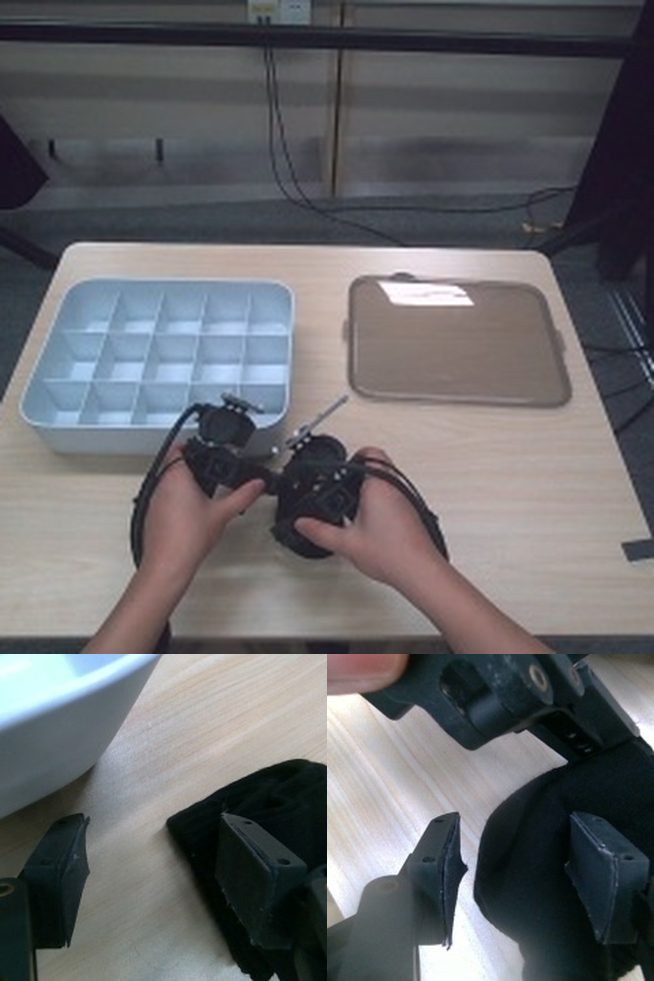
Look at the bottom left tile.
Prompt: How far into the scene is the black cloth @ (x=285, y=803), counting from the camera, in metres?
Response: 0.106 m

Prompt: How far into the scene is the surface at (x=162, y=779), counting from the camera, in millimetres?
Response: 136 mm

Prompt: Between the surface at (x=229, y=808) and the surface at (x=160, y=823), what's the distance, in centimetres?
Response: 3.2 cm

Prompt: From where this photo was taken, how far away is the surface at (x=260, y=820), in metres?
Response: 0.105 m

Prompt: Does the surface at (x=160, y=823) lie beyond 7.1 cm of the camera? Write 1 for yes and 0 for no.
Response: 1

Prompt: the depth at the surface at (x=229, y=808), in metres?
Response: 0.115 m

